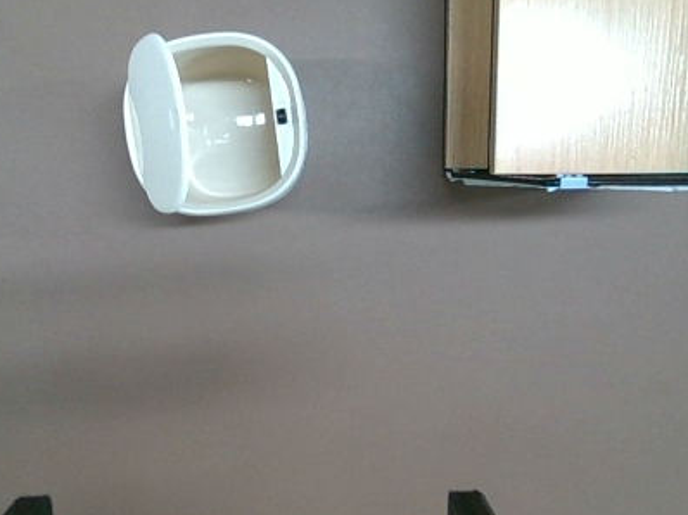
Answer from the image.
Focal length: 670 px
How far does the spot at (529, 19) lie from the point of view of this shot? Use centimeters. A rough figure will do. -> 46 centimetres
How far into the scene is the spot at (681, 360), counting from the camera? Use centimeters. A rough figure will do. -> 68 centimetres
Estimate depth: the spot at (491, 446). Use centimeters. A rough figure will do. -> 68 centimetres
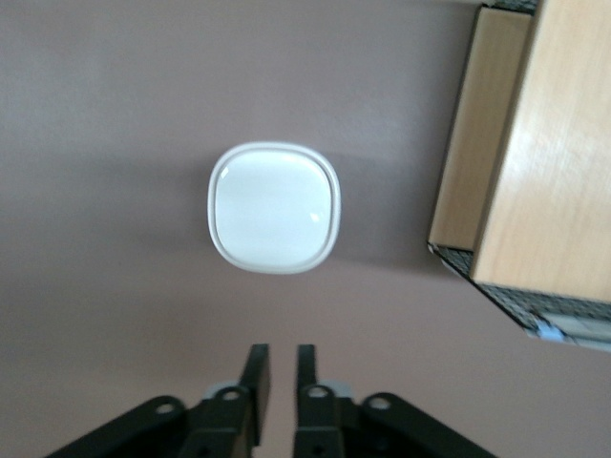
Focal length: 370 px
How far does the spot at (342, 113) lie from the point of view of this shot? Use centimeters. A rough figure will do. -> 47 centimetres
How far into the scene is the spot at (321, 48), counting from the camera? Use centimeters. A rough figure will do. -> 45 centimetres
Estimate depth: the spot at (95, 203). Use centimeters. A rough figure will do. -> 50 centimetres
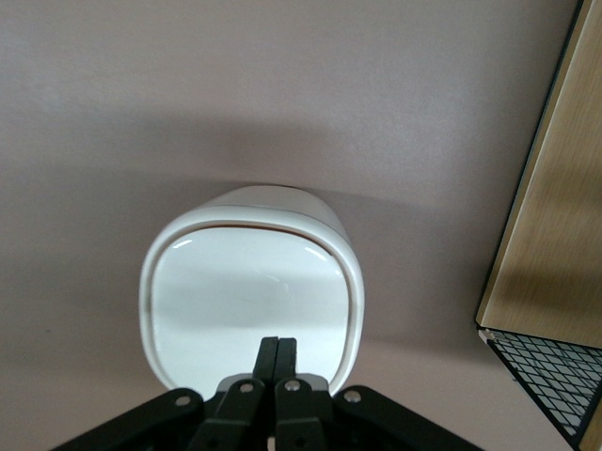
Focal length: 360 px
How far does the spot at (466, 430) lie from the point of view of this shot? Use centimeters. A rough figure will do. -> 38 centimetres
How far into the scene is the spot at (199, 267), counting from the camera? Use centimeters. A rough figure will do. -> 20 centimetres
Estimate depth: the spot at (414, 349). Use centimeters. A rough figure will do. -> 36 centimetres
